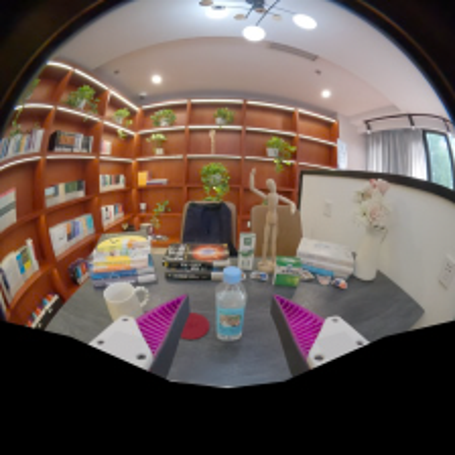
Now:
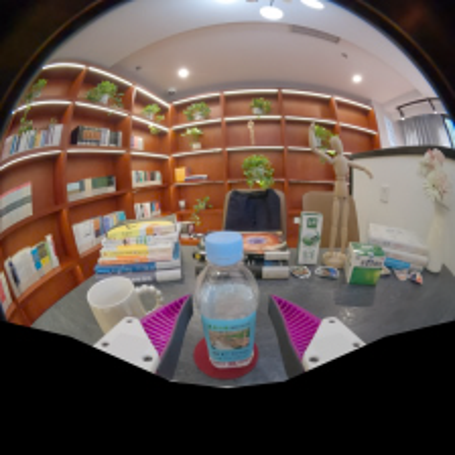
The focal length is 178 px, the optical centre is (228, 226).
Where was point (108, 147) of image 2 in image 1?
[81, 152]
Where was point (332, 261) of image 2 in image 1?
[264, 267]
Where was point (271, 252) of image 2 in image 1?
[217, 261]
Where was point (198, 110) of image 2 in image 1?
[164, 116]
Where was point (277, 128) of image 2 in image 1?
[237, 138]
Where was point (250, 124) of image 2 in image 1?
[212, 133]
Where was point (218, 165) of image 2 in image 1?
[178, 171]
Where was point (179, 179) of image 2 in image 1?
[141, 183]
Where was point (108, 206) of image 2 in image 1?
[78, 209]
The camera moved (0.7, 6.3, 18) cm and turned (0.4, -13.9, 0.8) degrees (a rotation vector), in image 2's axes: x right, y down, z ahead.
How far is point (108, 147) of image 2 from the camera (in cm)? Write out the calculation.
Match in image 1: (81, 152)
Lens distortion: too large to triangulate
Depth ≈ 122.3 cm
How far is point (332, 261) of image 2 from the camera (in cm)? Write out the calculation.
Match in image 1: (264, 267)
Lens distortion: too large to triangulate
Depth ≈ 40.5 cm
